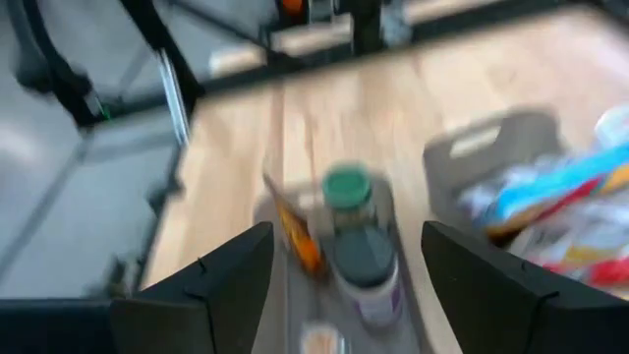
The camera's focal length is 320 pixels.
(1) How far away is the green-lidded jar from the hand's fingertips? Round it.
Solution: 17 cm
